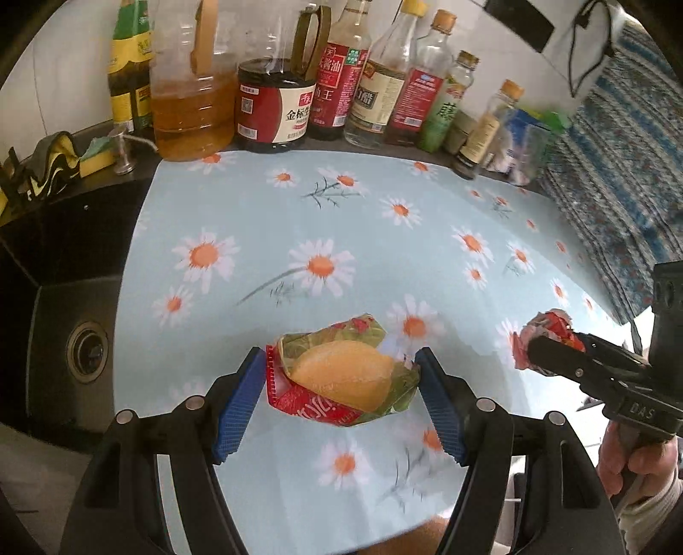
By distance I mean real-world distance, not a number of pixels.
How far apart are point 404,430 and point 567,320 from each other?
0.147 metres

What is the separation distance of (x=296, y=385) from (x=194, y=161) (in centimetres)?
30.2

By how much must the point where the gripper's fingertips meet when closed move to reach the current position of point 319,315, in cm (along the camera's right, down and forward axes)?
(-1.8, -1.1, 7.8)

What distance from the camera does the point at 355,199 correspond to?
0.953ft

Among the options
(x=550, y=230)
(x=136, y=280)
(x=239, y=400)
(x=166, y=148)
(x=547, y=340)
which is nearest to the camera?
(x=239, y=400)

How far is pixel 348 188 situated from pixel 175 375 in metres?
0.263

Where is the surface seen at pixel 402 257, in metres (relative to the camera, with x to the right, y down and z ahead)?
(0.060, -0.028, 0.262)

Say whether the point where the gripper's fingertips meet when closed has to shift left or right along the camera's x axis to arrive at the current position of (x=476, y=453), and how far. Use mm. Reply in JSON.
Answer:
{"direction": "right", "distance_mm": 34}

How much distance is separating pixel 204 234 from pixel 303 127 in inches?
7.57

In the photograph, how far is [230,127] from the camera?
0.911 feet

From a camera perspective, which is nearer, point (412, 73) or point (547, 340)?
point (547, 340)

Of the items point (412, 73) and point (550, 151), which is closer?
point (412, 73)

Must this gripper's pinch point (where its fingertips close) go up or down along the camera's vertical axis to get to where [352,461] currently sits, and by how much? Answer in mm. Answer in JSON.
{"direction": "down", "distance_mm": 89}

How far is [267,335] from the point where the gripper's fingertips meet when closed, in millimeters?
81

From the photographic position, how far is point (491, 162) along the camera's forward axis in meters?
0.449

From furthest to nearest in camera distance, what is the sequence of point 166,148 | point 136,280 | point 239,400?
point 166,148, point 136,280, point 239,400

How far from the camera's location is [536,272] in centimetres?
32.4

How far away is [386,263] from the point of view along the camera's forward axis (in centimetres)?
25.2

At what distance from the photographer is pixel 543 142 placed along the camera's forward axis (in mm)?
401

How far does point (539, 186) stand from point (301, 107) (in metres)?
0.665

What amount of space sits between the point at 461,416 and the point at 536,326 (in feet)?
0.392

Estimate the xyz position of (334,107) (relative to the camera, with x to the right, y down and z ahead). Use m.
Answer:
(-0.011, -0.240, 0.298)

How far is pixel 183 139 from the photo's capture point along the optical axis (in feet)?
0.786

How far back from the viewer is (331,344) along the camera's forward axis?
112 mm

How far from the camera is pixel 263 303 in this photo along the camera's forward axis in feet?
0.660

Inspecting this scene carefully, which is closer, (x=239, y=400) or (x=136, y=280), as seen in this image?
(x=239, y=400)

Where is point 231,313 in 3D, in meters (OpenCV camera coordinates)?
(-0.086, 0.021, 0.190)
